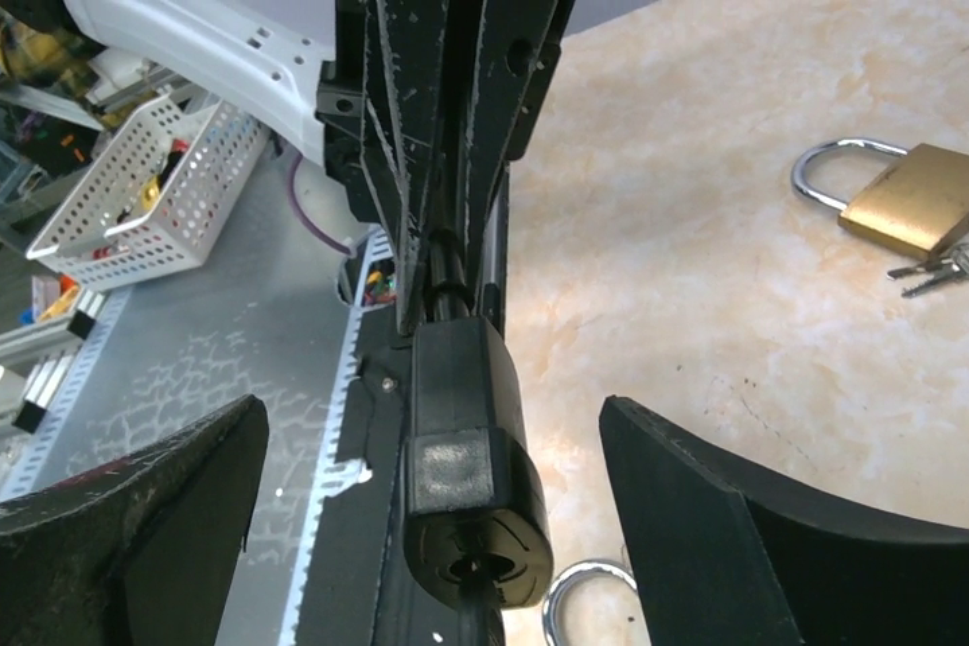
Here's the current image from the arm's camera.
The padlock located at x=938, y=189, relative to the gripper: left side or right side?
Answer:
right
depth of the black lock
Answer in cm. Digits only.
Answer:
9.9
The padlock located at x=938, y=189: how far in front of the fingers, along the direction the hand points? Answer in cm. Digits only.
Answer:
17.1
